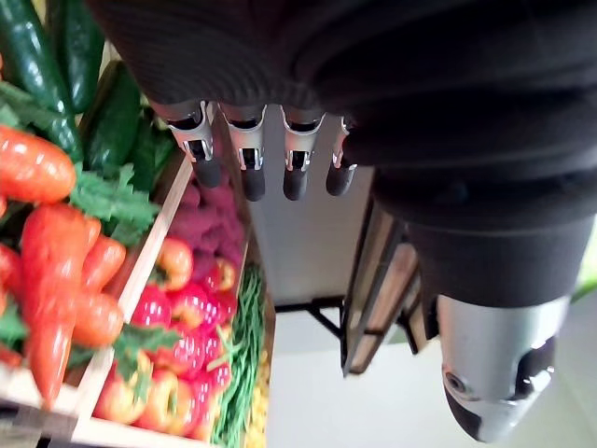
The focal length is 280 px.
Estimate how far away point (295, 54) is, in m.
0.057
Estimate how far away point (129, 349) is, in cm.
27.1
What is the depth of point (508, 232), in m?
0.059
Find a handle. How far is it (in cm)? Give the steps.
Location: (295, 179)
Opposite edges: (284, 183), (306, 186)
Size in pixels = √((306 - 284)² + (186 - 183)²) = 22 px
Physical size ≈ 1.5 cm
Depth = focal length · physical size / size in pixels = 280 · 1.5 / 22 = 19.1 cm
